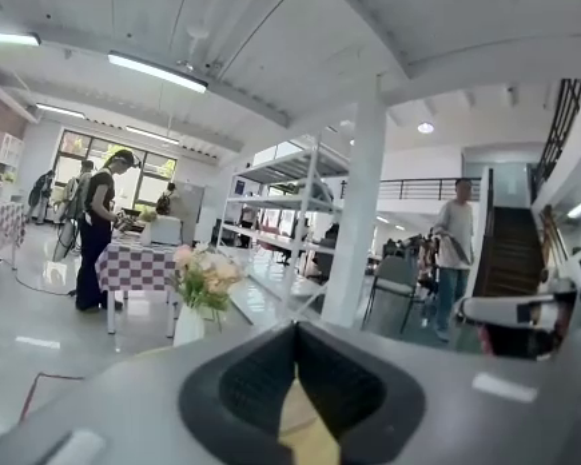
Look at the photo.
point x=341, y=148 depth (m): 6.503
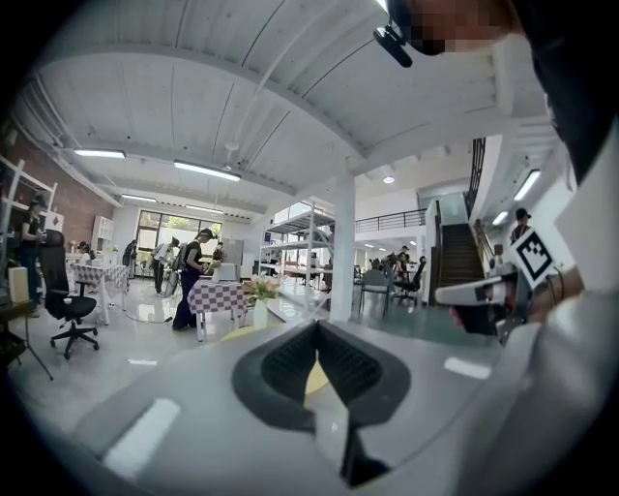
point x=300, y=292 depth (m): 2.468
